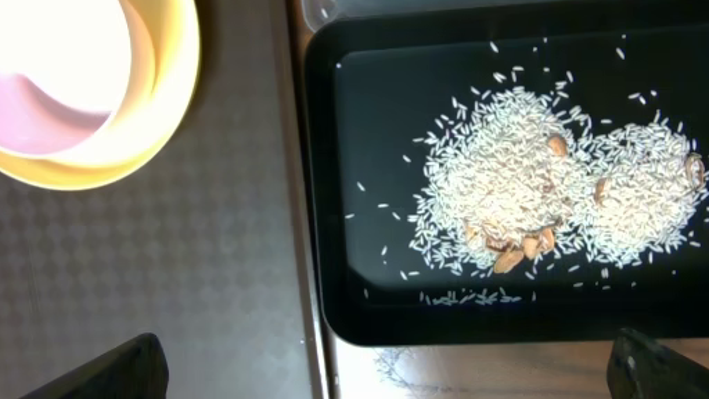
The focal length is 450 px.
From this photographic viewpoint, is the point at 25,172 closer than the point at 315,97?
No

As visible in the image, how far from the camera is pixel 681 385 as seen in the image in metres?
0.067

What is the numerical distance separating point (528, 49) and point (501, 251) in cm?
12.6

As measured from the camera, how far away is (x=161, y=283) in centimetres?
31.9

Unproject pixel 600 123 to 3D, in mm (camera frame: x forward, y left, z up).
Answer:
(268, -151, 46)

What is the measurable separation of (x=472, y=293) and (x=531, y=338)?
0.149ft

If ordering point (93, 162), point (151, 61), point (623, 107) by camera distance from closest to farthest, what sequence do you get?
point (623, 107) < point (151, 61) < point (93, 162)

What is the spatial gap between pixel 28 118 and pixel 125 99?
82 mm

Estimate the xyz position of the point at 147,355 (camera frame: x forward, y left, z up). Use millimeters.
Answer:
(93, 42, -32)

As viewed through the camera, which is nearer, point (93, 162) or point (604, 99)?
point (604, 99)

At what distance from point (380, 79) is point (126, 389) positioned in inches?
9.17

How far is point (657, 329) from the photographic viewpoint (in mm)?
258

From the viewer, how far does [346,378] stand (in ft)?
1.030

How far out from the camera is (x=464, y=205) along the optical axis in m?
0.282

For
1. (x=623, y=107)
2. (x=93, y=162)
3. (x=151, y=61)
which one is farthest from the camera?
(x=93, y=162)

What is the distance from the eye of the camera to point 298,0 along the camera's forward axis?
0.282 metres

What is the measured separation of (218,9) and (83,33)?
8.8 cm

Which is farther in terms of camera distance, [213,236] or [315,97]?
[213,236]

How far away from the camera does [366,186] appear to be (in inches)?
11.49

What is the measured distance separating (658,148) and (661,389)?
246mm

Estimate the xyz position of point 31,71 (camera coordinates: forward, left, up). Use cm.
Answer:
(30.1, 20.9, 8.3)

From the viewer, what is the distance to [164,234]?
12.37 inches

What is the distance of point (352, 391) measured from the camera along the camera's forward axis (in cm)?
31.4
